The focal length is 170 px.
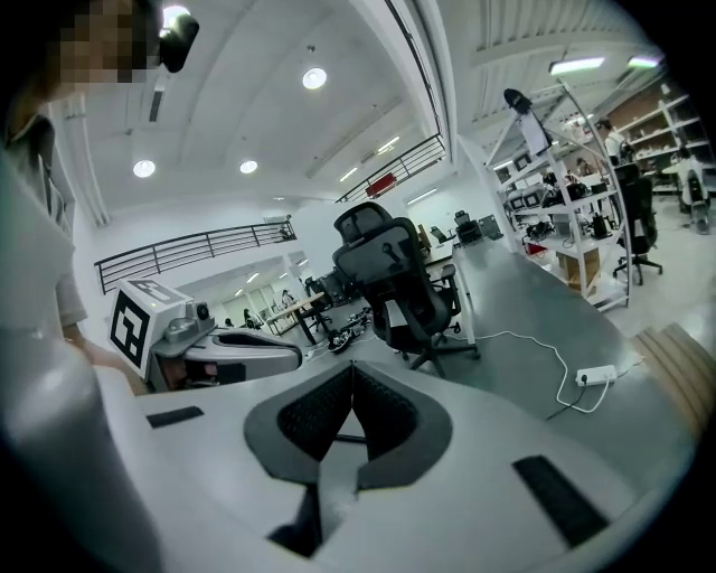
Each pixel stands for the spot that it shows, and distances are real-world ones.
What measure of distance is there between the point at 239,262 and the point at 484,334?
5.575 meters

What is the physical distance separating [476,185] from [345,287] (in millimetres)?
5865

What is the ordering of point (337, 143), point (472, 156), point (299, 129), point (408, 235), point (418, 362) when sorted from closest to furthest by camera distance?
point (408, 235) < point (418, 362) < point (472, 156) < point (299, 129) < point (337, 143)

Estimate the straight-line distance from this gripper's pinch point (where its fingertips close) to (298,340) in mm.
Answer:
3842

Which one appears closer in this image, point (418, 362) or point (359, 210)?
point (359, 210)

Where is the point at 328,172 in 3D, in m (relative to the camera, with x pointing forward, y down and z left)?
(7.603, -5.330, 1.254)

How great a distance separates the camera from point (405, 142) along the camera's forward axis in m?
6.669

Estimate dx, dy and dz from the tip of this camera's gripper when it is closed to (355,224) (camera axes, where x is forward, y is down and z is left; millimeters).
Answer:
(733, -335, -16)

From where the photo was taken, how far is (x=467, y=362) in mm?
1036

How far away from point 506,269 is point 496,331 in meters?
1.610

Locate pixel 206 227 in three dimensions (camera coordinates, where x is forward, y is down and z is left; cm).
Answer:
(392.2, -151.8, 430.7)

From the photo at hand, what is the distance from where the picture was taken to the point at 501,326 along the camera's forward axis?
3.782ft

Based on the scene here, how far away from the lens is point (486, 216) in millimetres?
4992

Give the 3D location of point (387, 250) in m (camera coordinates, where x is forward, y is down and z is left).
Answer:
(0.827, -0.147, -0.170)

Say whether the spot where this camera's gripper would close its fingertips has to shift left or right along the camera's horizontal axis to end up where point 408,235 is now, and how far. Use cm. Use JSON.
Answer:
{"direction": "right", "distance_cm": 26.3}

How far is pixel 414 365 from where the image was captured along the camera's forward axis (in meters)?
1.138

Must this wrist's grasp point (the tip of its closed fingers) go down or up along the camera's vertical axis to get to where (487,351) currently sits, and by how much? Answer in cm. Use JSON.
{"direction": "down", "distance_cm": 48.5}

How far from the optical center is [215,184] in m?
4.152

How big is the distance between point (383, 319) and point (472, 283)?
2038 millimetres

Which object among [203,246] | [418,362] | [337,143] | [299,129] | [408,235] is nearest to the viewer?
[408,235]

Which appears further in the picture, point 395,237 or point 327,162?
point 327,162

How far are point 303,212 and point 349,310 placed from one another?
389.0 centimetres

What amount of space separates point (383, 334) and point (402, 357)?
0.665 meters

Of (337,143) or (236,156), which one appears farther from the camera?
(337,143)

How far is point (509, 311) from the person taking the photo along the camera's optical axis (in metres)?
1.245

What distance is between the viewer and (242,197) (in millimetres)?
5056

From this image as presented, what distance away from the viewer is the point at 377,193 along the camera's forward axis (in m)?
5.765
